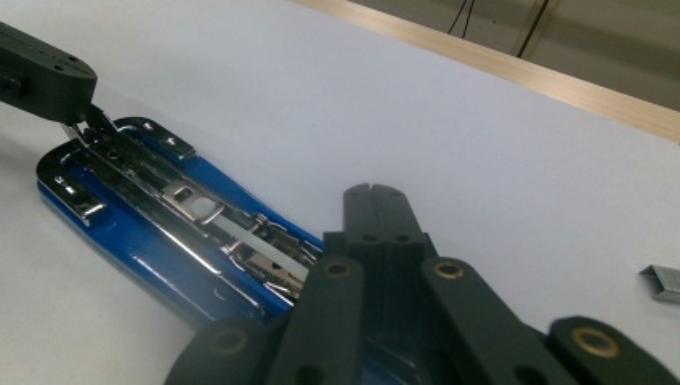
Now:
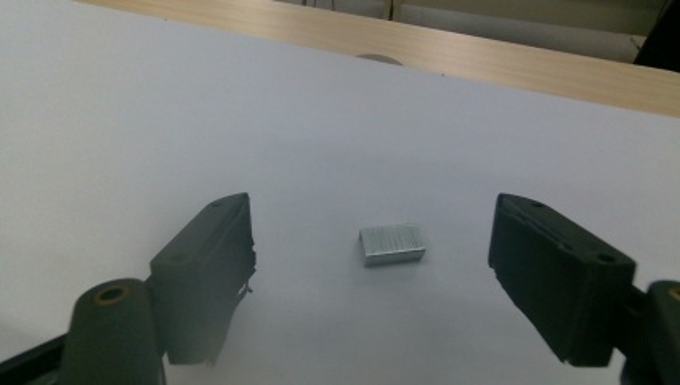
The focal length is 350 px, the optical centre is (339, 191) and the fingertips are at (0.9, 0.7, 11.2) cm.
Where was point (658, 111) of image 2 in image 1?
out of view
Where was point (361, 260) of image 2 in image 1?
[648, 292]
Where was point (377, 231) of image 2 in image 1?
[672, 271]
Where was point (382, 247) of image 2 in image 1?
[679, 287]
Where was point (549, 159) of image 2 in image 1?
out of view
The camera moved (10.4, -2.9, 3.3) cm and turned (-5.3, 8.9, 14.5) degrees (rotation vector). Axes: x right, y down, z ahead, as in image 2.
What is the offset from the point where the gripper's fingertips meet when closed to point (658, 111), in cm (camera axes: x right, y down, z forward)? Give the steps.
Match in image 1: out of view, so can't triangulate
Depth by eye ≈ 24.4 cm
Right of the camera ≈ 22.5 cm
Down from the camera ≈ -5.7 cm
Offset = (right, down, depth) − fingertips = (22.5, -5.7, 24.4) − (0.9, 0.7, 11.2) = (21.6, -6.4, 13.2) cm
Between the fingers? no
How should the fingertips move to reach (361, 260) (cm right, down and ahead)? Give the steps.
Match in image 1: (648, 292)
Lens distortion: small
With the camera's turn undone = (648, 292) rotated by (5.3, -8.9, -14.5) degrees = (569, 185)
Parallax in x = 569 − 361 = 208 px
Pixels from centre = 569 − 339 = 230 px
Depth = (focal length × move right − pixels from centre × move ahead) ÷ parallax = (350 × 10.4 − 230 × 3.3) ÷ 208 = (3640 − 759) ÷ 208 = 2881 ÷ 208 = 13.9 cm
Right of the camera = (x − centre x) × depth ÷ focal length = (361 − 339) × 13.9 ÷ 350 = 0.9 cm
Down from the camera = (y − centre y) × depth ÷ focal length = (260 − 191) × 13.9 ÷ 350 = 2.7 cm
Offset = (right, down, depth) − fingertips = (0.9, 2.7, 13.9) − (0.9, 0.7, 11.2) = (0.0, 2.0, 2.7) cm
Between the fingers? no
